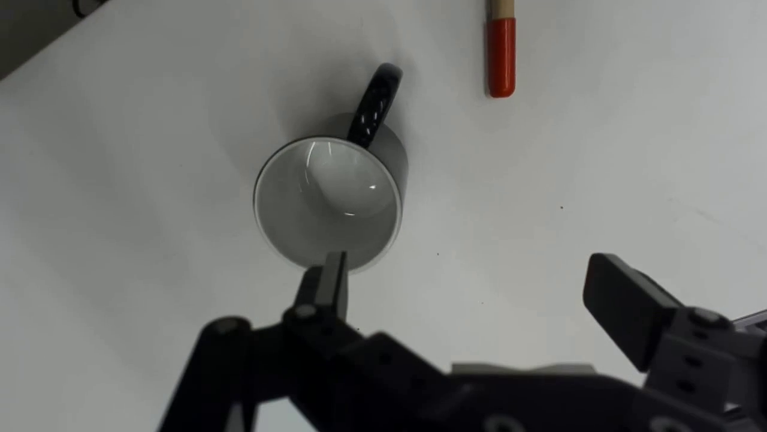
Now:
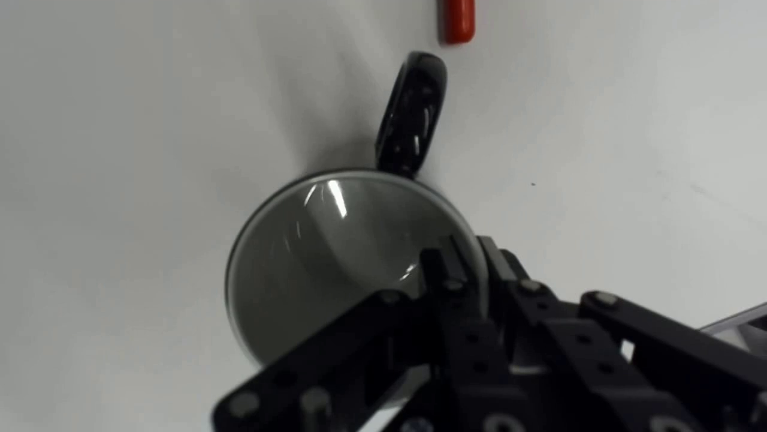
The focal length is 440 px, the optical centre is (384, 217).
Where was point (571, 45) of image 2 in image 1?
[596, 96]
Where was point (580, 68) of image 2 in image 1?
[603, 114]
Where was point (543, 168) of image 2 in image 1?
[569, 194]
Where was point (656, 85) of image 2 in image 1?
[667, 128]
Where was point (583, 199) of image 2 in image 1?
[603, 219]
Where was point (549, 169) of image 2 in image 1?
[574, 194]
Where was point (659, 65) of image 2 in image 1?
[670, 112]
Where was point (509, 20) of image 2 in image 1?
[543, 76]
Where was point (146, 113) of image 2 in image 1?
[250, 146]
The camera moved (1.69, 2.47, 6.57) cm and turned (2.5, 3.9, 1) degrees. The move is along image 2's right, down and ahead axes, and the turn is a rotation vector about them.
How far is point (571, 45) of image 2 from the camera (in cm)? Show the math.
Match in image 1: (596, 96)
Lens distortion: small
Without the rotation = (596, 96) rotated by (-2.5, -3.9, -1) degrees = (556, 116)
Disparity in y = 116 - 45 = 71 px
Pixels from centre = 116 - 217 = -101 px
Depth = (focal length * move down - pixels from centre * move ahead) / disparity = (440 * 2.47 - (-101) * 6.57) / 71 = (1086.8 - (-663.57)) / 71 = 1750.37 / 71 = 24.7 cm
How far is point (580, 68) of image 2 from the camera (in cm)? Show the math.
Match in image 1: (603, 114)
Lens distortion: small
Without the rotation = (603, 114) rotated by (-2.5, -3.9, -1) degrees = (563, 133)
Disparity in y = 133 - 68 = 65 px
Pixels from centre = 133 - 217 = -84 px
Depth = (focal length * move down - pixels from centre * move ahead) / disparity = (440 * 2.47 - (-84) * 6.57) / 65 = (1086.8 - (-551.88)) / 65 = 1638.68 / 65 = 25.2 cm
